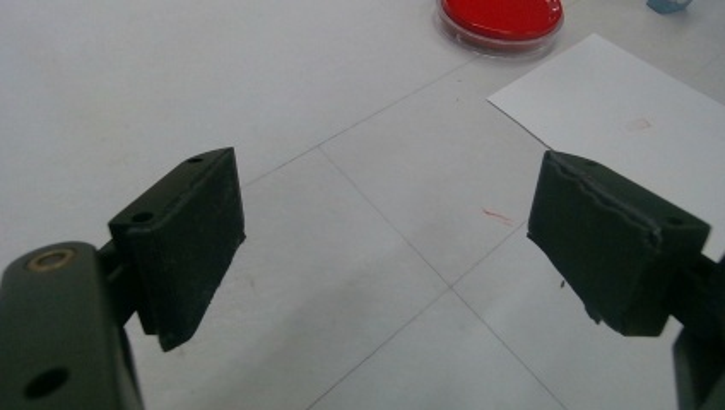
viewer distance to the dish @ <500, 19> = 227 millimetres
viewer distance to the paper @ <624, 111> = 205 millimetres
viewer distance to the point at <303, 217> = 163 millimetres
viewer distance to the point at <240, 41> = 228 millimetres
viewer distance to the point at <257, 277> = 147 millimetres
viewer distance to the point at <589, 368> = 133 millimetres
